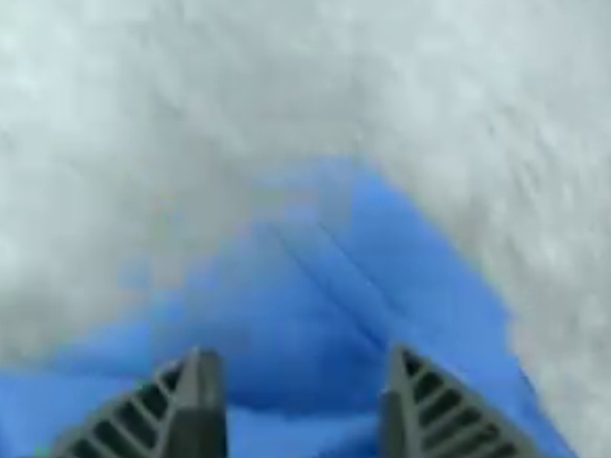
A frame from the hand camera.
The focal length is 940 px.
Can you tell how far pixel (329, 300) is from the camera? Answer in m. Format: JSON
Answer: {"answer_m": 0.221}
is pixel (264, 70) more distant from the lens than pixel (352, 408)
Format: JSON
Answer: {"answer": true}
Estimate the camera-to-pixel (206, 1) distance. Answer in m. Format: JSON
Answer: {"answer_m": 0.244}
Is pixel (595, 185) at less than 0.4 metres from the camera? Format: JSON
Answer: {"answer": true}
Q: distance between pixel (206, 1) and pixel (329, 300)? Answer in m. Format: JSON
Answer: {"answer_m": 0.085}
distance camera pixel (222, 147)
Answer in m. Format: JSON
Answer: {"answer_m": 0.233}
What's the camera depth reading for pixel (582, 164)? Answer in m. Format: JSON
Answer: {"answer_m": 0.235}
